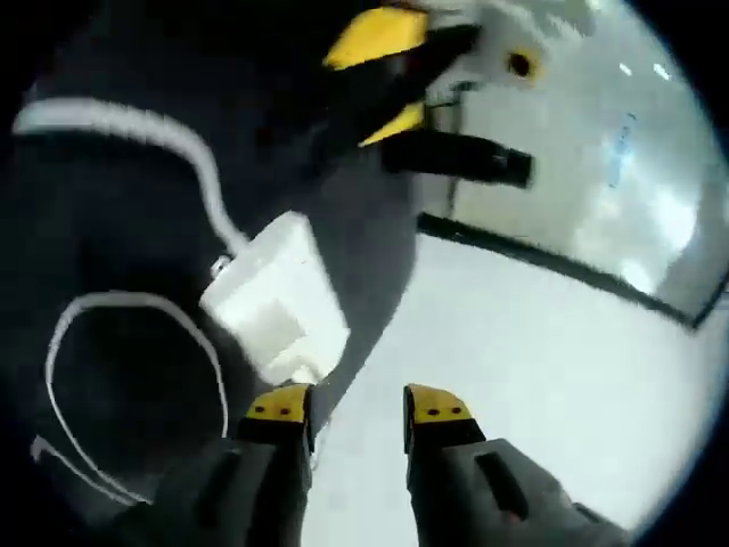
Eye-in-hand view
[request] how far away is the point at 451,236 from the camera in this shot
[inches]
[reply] 30.1 inches
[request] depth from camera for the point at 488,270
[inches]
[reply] 26.1 inches
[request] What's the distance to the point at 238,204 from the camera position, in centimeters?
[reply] 16.0 centimeters
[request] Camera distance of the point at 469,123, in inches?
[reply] 20.9 inches
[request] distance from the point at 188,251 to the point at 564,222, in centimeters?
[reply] 85.4 centimeters
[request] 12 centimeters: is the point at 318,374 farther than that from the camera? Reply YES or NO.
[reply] YES
